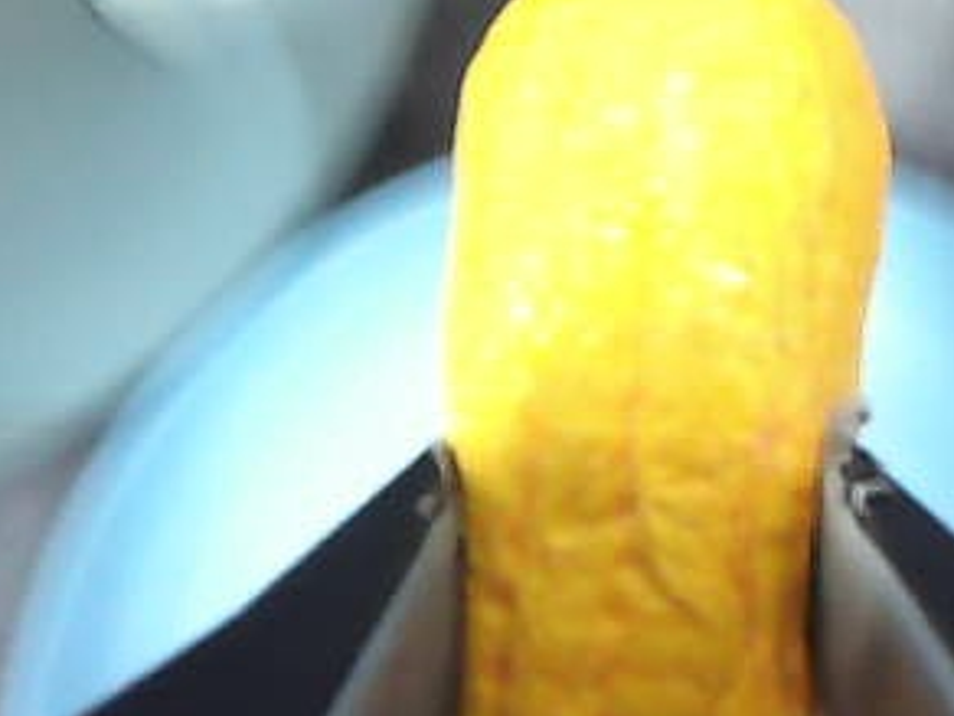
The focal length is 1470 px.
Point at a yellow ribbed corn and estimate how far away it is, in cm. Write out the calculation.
Location: (668, 138)
Endpoints: (454, 451), (819, 471)
Apparent size = sqrt((819 - 454)**2 + (471 - 451)**2) = 366 px
Physical size ~ 3.0 cm
Depth = focal length * physical size / apparent size = 1470 * 3.0 / 366 = 12.0 cm
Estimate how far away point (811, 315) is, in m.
0.118
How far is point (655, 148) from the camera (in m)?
0.118
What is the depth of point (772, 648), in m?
0.115
